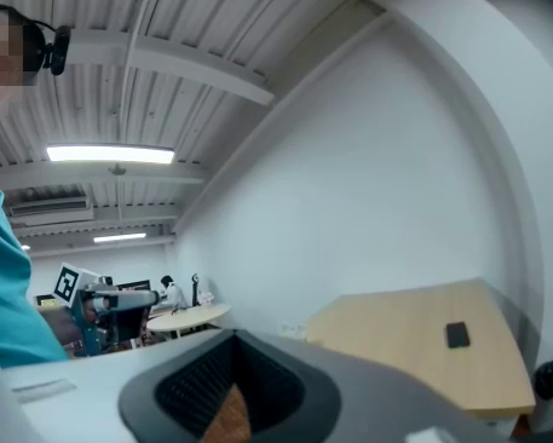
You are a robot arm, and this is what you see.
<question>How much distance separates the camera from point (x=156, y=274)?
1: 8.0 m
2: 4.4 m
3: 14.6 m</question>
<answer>2</answer>
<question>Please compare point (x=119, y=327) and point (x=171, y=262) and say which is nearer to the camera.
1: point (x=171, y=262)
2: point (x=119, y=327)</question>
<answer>2</answer>
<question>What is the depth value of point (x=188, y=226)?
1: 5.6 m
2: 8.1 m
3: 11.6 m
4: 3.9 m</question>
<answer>4</answer>
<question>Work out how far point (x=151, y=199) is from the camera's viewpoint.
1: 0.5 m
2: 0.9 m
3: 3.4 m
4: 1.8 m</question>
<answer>3</answer>
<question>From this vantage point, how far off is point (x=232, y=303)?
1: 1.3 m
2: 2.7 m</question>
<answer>2</answer>
